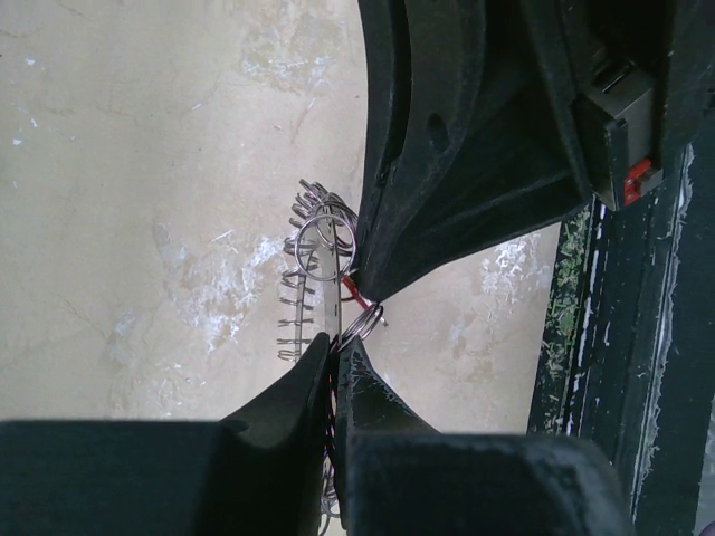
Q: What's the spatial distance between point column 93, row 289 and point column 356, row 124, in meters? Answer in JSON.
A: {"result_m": 0.263}
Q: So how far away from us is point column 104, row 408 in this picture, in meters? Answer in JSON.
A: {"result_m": 0.357}
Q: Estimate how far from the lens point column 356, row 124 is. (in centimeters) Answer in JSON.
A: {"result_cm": 36.9}
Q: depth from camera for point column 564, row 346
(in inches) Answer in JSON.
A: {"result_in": 14.2}
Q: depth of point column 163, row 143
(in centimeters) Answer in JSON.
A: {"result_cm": 36.9}
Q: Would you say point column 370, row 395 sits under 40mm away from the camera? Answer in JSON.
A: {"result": false}
